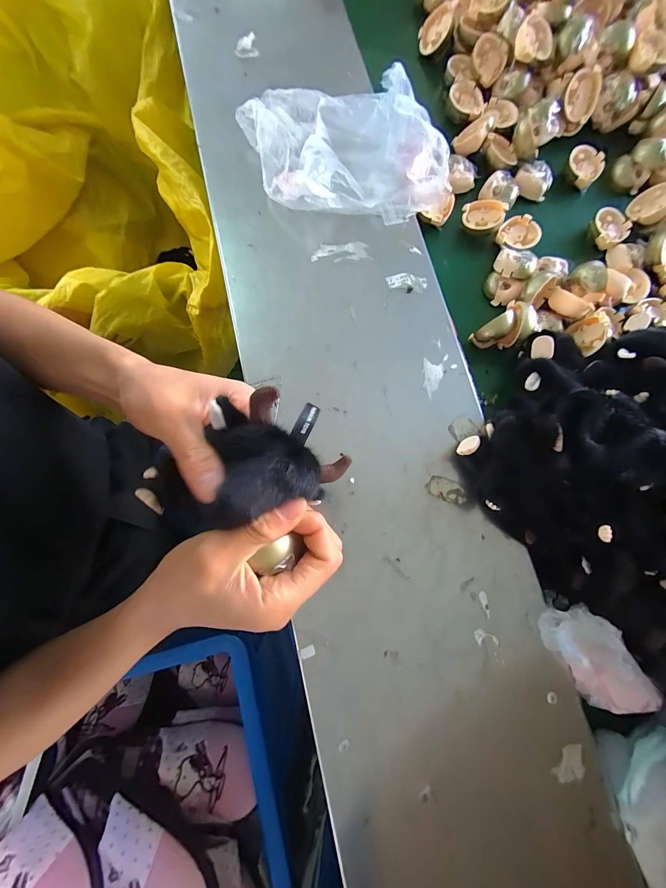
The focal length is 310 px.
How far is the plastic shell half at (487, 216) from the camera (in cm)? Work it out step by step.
Edges: (461, 216), (505, 216)
Actual size ~ 5.6 cm
Size in pixels = 505 - 461 = 44 px
Depth = focal length * actual size / size in pixels = 310 * 5.6 / 44 = 39.5 cm
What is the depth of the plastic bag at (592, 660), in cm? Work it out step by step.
Edges: (550, 607), (627, 715)
Actual size ~ 11.8 cm
Size in pixels = sqrt((627 - 550)**2 + (715 - 607)**2) = 133 px
Depth = focal length * actual size / size in pixels = 310 * 11.8 / 133 = 27.5 cm
